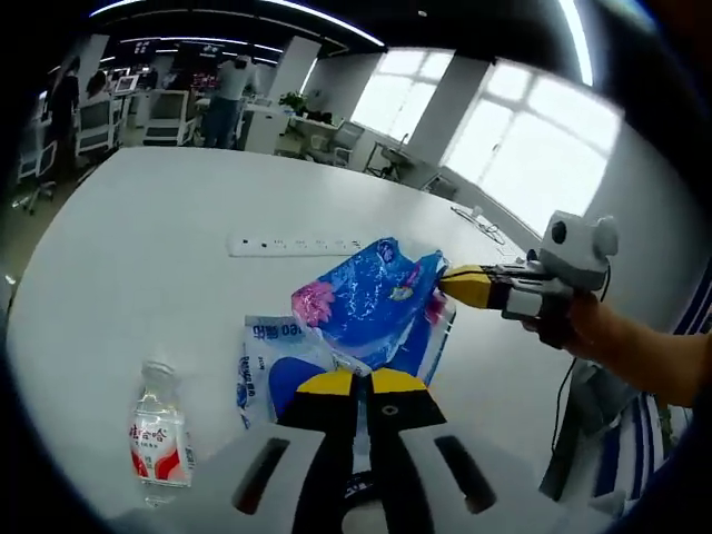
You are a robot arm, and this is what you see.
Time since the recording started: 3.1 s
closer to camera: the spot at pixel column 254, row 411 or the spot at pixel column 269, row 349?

The spot at pixel column 254, row 411

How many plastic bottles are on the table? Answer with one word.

One

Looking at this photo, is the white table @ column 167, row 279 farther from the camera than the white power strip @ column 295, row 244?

No

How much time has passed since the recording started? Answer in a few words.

3.1 s

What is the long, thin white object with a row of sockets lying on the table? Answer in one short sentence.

It is a power strip.

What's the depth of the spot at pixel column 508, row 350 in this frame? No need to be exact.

0.41 m

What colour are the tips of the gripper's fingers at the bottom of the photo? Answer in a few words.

Yellow and black

